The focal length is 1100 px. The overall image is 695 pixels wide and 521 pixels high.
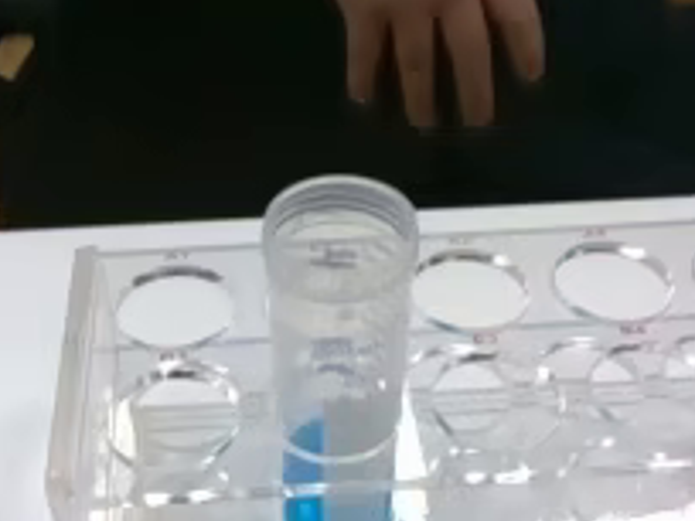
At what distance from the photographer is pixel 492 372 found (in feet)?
0.938

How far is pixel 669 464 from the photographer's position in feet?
0.933

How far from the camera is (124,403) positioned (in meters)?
0.264

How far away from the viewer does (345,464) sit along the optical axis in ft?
0.784

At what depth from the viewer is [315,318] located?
0.213 metres

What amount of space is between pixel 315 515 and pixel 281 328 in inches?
2.14

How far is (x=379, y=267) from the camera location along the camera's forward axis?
21.0cm

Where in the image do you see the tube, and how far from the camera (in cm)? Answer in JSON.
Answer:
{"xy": [338, 389], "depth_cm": 22.6}

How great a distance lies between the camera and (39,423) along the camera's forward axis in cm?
32.5

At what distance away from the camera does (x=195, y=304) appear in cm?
28.2

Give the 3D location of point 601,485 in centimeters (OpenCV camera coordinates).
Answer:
(6.7, 6.0, 29.6)

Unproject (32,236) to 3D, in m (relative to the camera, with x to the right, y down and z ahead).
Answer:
(-0.114, -0.008, 0.391)
